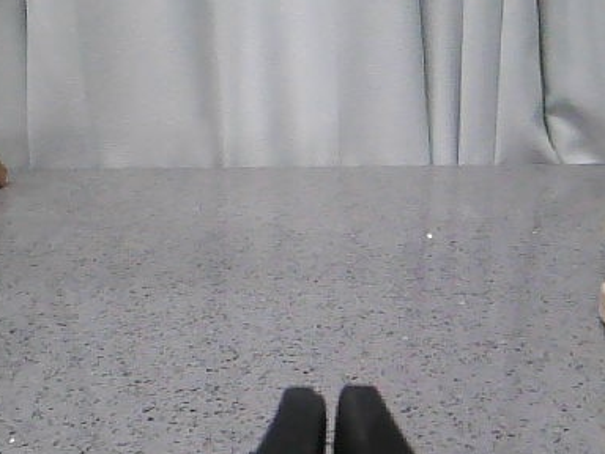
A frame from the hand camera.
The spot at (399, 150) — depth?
0.727 m

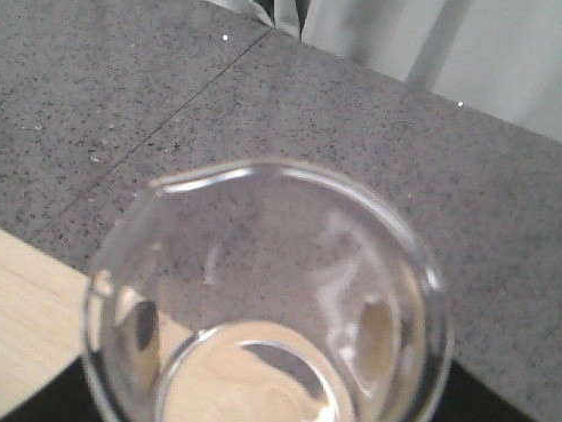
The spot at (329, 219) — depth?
0.102 m

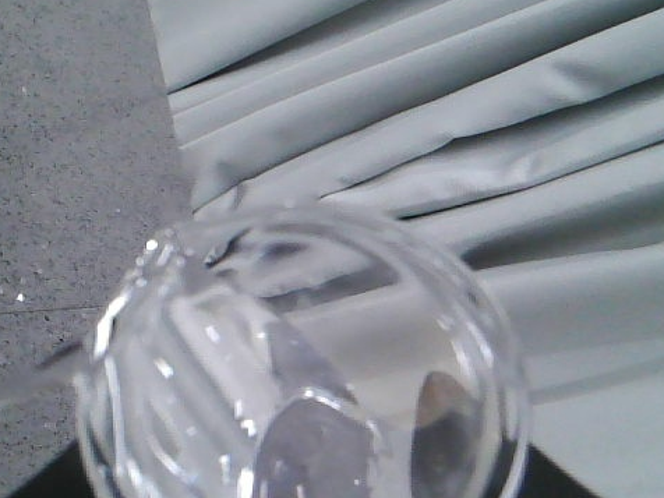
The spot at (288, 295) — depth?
0.114 m

